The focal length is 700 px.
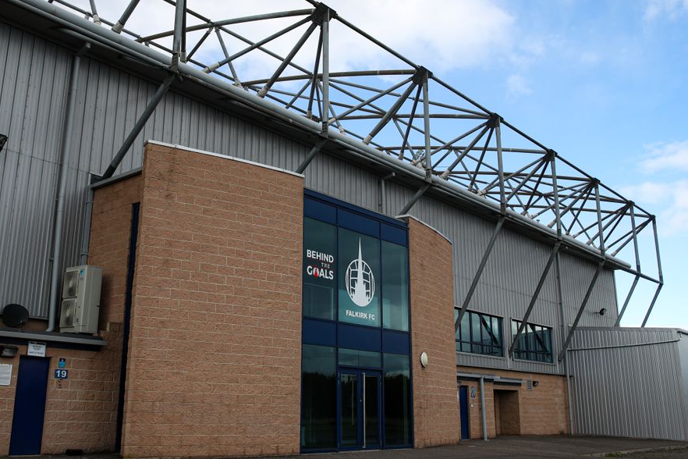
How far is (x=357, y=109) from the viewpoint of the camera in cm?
2230

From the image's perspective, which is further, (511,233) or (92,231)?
(511,233)

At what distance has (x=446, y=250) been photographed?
73.6 feet

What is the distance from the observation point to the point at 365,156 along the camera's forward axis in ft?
69.8

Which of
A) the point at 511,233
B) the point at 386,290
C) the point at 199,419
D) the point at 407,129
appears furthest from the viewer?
the point at 511,233

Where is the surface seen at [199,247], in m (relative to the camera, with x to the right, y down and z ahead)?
(-2.95, 0.36, 14.12)

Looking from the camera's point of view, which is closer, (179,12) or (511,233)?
(179,12)

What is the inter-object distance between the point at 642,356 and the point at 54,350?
26.2 metres

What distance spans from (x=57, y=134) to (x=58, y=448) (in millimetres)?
6732

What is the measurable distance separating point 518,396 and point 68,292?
70.4 ft

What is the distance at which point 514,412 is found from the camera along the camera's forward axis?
30291 mm

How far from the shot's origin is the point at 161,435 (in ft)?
41.8

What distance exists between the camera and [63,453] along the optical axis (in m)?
13.0

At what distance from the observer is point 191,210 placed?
14.2m

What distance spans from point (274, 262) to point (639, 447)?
15227 mm

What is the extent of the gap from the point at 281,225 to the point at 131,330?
4216 millimetres

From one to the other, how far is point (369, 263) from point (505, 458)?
5.55 meters

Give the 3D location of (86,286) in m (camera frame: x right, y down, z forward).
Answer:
(-5.33, 1.19, 14.23)

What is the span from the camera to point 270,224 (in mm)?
15465

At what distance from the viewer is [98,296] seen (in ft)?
47.2

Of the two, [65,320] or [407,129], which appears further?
[407,129]

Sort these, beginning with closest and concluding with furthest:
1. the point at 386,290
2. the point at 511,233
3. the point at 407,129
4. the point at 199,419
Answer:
the point at 199,419 < the point at 386,290 < the point at 407,129 < the point at 511,233

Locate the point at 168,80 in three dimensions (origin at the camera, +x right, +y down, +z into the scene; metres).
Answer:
(-3.94, -3.35, 15.41)
